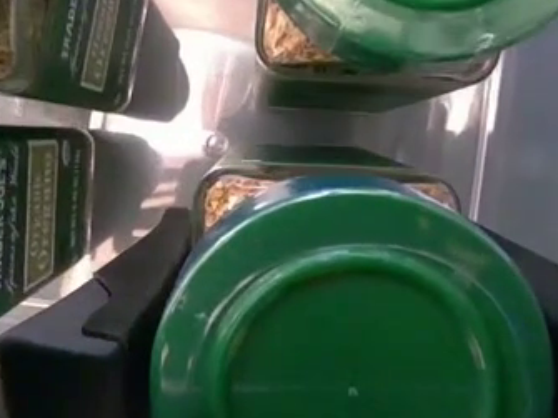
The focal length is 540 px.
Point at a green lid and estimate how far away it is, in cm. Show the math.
Position in the image: (222, 337)
Endpoints: (169, 303), (538, 303)
Apparent size = 538 − 169 = 369 px
Actual size ≈ 4.2 cm
Depth = focal length × actual size ÷ apparent size = 540 × 4.2 ÷ 369 = 6.1 cm
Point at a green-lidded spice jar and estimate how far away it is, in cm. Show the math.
Position in the image: (352, 313)
Endpoints: (170, 301), (537, 301)
Apparent size = 537 − 170 = 367 px
Actual size ≈ 4.1 cm
Depth = focal length × actual size ÷ apparent size = 540 × 4.1 ÷ 367 = 6.0 cm
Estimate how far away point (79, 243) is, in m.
0.15
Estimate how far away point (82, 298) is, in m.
0.07
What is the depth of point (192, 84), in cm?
17.4
